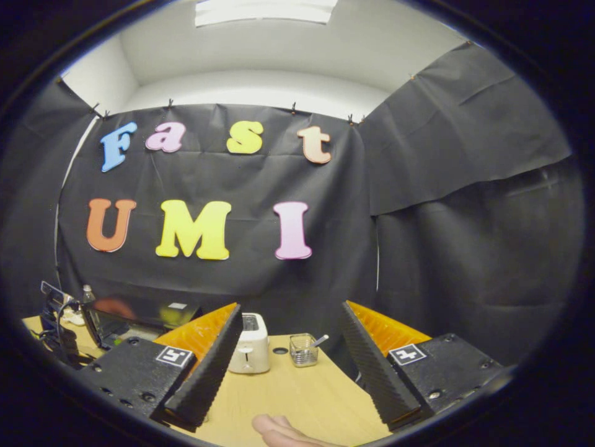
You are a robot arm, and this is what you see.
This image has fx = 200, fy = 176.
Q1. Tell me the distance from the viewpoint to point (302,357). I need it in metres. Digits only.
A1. 0.485

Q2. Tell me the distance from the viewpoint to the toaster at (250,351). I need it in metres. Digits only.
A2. 0.408

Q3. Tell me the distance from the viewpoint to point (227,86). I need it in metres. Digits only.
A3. 1.092

